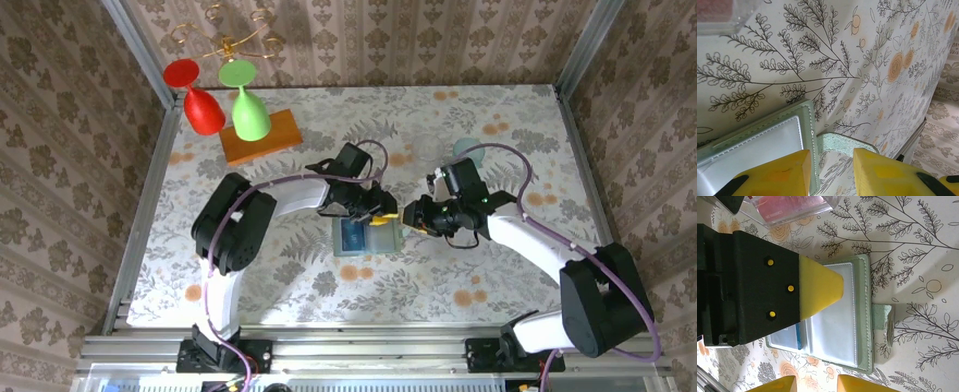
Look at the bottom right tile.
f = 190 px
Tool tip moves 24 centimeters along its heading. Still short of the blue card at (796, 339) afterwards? nope
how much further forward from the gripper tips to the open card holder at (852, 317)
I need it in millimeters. 80 millimeters.
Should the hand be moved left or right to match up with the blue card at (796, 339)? Left.
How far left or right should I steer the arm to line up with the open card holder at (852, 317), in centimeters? From here, 3.3 centimeters right.
